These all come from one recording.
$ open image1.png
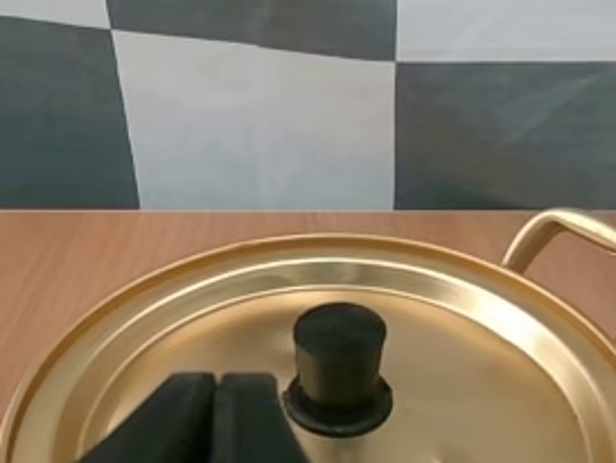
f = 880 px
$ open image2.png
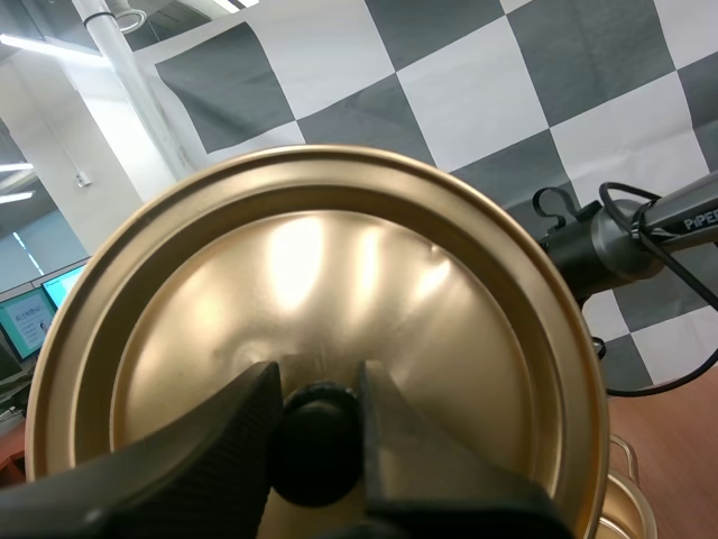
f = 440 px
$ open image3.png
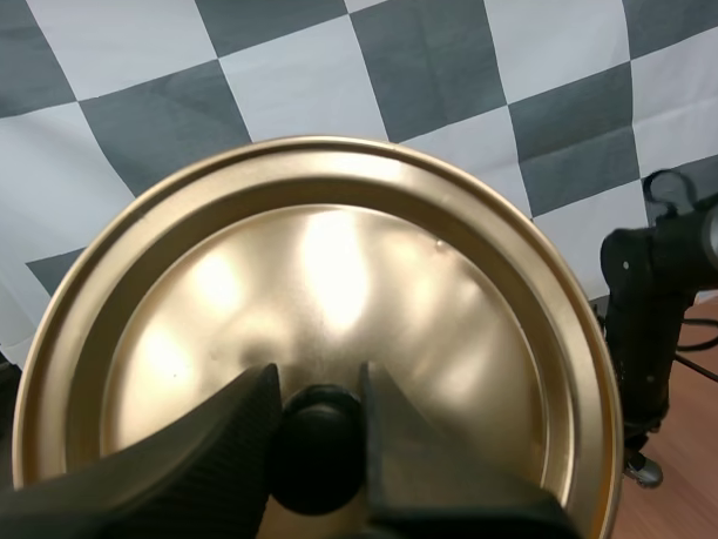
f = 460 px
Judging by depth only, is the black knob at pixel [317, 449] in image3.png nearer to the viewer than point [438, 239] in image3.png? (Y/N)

Y

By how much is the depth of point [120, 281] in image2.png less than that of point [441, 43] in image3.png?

15.6 in

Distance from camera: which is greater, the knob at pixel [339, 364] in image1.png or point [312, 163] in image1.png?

point [312, 163] in image1.png

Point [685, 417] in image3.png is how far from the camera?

21.3 in

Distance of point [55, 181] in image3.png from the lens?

20.4 in

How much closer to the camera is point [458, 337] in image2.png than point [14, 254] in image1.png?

11.4 in

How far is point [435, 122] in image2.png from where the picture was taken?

24.0 in

